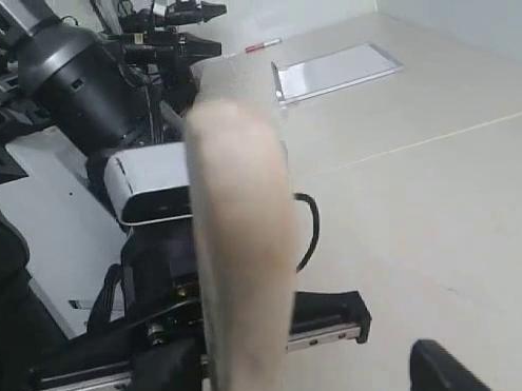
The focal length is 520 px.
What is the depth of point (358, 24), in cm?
184.3
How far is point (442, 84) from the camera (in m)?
1.004
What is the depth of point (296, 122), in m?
1.044
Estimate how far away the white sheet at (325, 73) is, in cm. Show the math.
True span ≈ 31.4 cm
Edges: (275, 84), (393, 59)
Span in pixels = √((393 − 275)² + (84 − 59)²) = 121 px
Depth = focal length × true span / span in pixels = 520 × 31.4 / 121 = 134.9 cm
